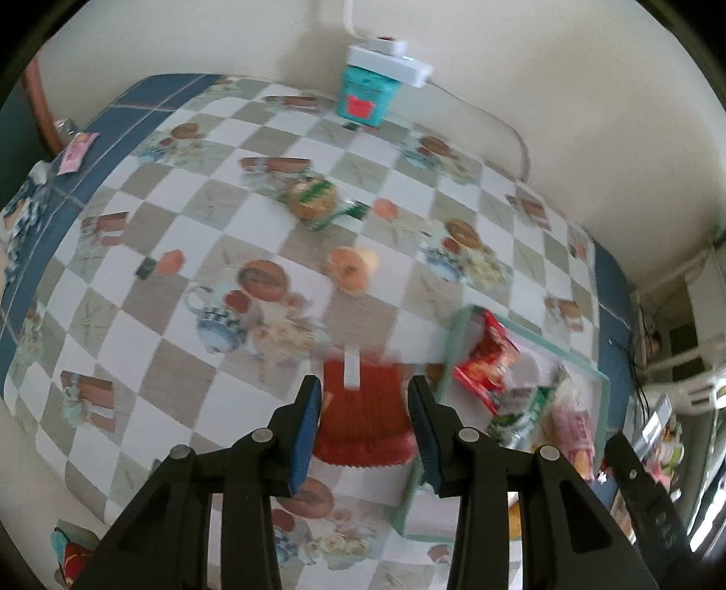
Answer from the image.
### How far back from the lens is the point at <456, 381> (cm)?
25.7 cm

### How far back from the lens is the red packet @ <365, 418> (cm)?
10.5 cm

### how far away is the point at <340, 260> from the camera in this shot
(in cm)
24.4 cm

